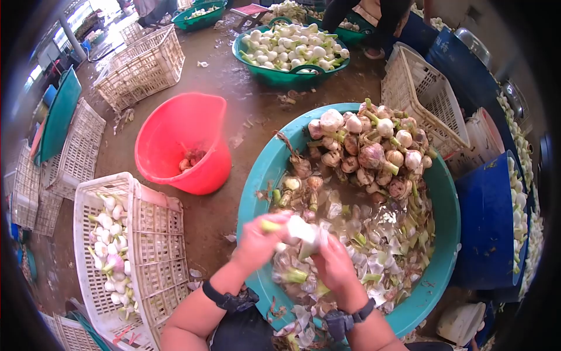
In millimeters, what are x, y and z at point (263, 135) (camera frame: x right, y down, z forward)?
(-56, -168, 702)

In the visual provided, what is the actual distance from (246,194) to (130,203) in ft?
0.934

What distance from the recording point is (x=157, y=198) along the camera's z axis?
17.13 inches

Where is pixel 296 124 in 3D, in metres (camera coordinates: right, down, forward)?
(0.050, -0.140, 0.464)

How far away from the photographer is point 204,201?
61.1 centimetres

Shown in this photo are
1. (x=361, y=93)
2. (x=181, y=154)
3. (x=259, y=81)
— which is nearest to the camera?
(x=181, y=154)

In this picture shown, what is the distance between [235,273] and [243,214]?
0.466 feet

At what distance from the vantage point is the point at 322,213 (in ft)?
1.656

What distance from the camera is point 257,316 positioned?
0.293 meters

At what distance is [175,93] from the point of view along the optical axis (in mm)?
813

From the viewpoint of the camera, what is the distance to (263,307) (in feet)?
1.038

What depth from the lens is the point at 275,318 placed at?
0.304 metres

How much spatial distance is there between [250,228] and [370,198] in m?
0.398

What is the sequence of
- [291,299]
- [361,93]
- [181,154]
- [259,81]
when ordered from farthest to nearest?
[361,93] → [259,81] → [181,154] → [291,299]

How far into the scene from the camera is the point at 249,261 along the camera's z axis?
27.3cm

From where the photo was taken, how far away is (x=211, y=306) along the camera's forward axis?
0.773 feet

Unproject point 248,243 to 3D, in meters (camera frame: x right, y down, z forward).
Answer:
(-0.049, 0.108, 0.280)

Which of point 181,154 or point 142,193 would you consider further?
point 181,154

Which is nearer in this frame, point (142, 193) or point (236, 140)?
point (142, 193)

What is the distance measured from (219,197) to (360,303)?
545 mm

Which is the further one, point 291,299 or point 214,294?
point 291,299

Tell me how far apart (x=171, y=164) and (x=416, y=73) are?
4.436 ft

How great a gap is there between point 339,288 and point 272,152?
33.4cm
